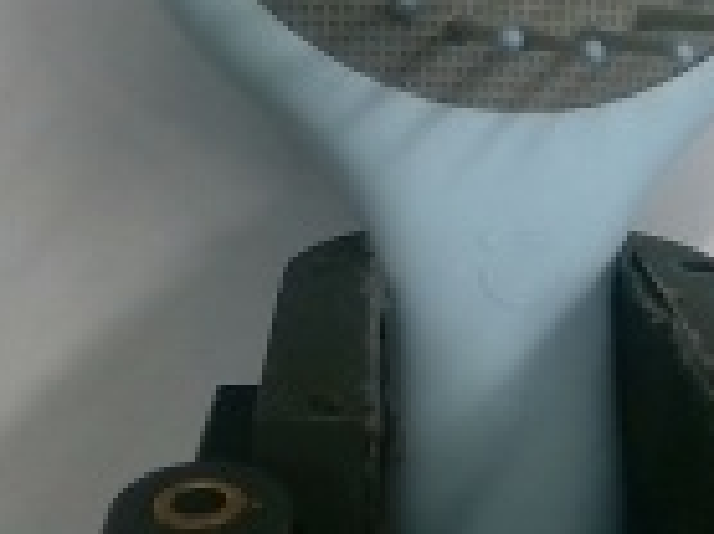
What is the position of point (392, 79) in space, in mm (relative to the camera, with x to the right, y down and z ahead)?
(3, -15, 91)

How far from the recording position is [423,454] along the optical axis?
0.091 meters

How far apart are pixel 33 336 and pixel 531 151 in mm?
65

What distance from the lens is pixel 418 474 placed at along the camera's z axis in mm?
91

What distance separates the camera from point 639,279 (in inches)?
3.70

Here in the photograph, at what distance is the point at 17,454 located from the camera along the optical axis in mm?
127

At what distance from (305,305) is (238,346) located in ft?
0.129

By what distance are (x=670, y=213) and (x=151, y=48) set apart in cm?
6.4

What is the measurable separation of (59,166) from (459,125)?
0.191 ft

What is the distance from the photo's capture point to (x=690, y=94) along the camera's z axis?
9.3 centimetres

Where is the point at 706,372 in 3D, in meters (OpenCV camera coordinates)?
(0.025, 0.008, 0.079)

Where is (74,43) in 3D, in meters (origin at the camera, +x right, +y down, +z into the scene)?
(-0.033, -0.026, 0.132)

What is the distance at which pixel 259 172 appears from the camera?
0.131m

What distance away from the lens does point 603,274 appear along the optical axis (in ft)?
0.310

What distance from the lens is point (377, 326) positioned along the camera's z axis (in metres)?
0.091

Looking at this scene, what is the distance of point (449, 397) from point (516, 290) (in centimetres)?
1.1

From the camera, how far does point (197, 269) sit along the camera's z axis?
0.130 meters

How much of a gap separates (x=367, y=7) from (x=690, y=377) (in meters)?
0.039
